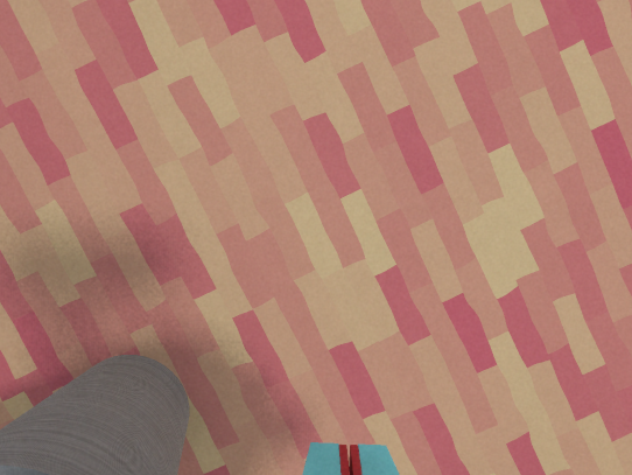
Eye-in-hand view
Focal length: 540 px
### The surface at (239, 460) — depth? A rough figure will do.
0.25m

### The cup at pixel (84, 441) — depth? A rough figure will do.
0.16m

### The surface at (350, 214) — depth? A rough figure will do.
0.24m

### The surface at (253, 284) — depth? A rough figure will do.
0.24m

